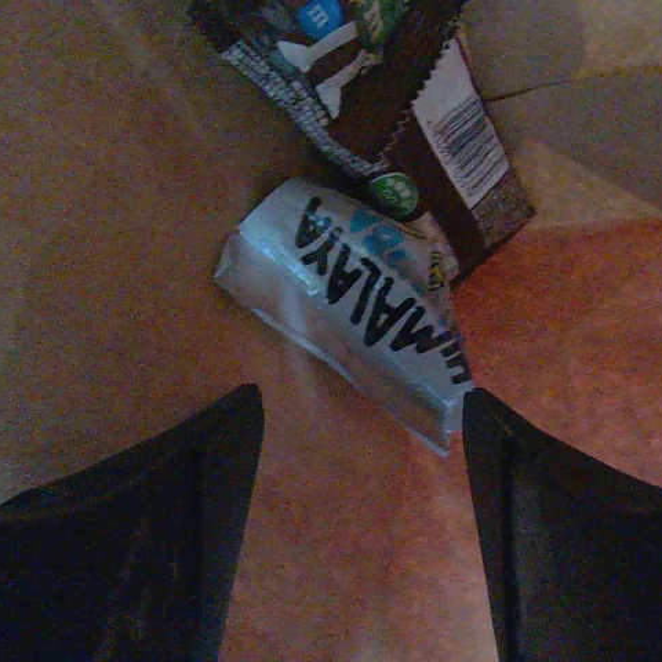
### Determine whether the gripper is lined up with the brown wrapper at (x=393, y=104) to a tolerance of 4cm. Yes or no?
No.

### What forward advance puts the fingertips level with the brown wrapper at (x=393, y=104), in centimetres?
4.0cm.

